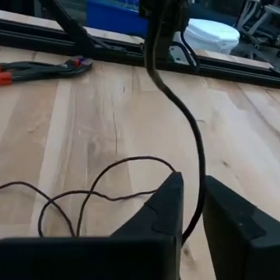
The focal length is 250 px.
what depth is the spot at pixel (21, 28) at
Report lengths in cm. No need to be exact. Approximately 48 centimeters.
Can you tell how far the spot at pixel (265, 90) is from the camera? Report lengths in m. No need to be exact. Approximately 0.55 meters.
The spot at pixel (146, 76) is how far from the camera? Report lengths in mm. Approximately 473 millimeters.
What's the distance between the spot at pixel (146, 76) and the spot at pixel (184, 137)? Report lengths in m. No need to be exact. Approximately 0.18 meters.
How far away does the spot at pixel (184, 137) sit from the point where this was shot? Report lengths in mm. Approximately 347 millimeters.
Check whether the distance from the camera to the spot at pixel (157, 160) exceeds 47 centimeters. No.
